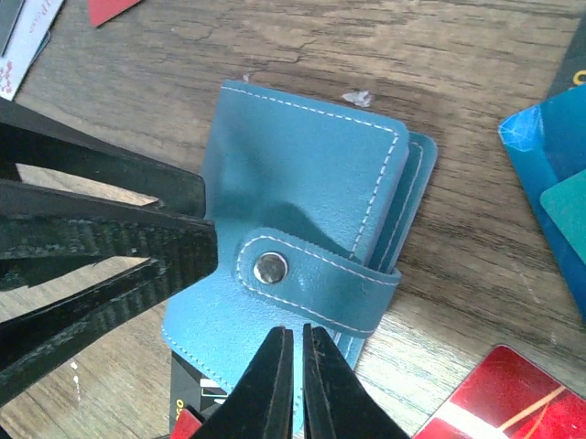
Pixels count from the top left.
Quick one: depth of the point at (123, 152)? 10.7 cm
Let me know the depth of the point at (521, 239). 10.2 cm
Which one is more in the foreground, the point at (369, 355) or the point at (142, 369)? the point at (369, 355)
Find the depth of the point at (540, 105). 9.6 cm
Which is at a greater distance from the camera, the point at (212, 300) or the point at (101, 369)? the point at (101, 369)
